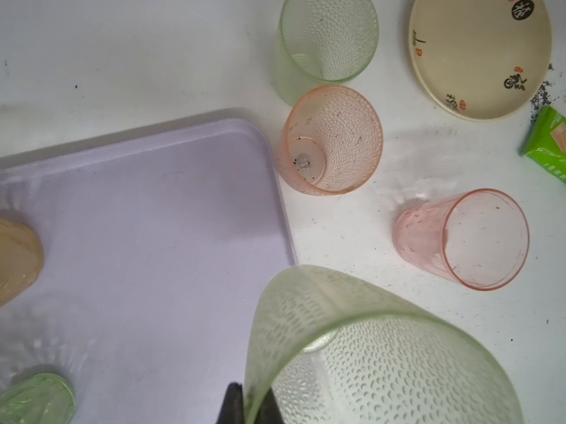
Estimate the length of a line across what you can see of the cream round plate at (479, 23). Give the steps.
True size ≈ 14.7 cm
Opposite edges: (409, 50), (551, 50)
Apparent size = 551 - 409 = 142 px
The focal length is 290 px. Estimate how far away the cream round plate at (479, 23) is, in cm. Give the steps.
Distance from the camera = focal length × true size / apparent size = 290 × 14.7 / 142 = 30.0 cm
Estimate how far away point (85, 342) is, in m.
0.27
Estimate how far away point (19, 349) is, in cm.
26.1
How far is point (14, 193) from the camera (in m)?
0.26
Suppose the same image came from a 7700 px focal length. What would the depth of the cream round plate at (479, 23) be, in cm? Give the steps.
Distance from the camera = focal length × true size / apparent size = 7700 × 14.7 / 142 = 797.1 cm
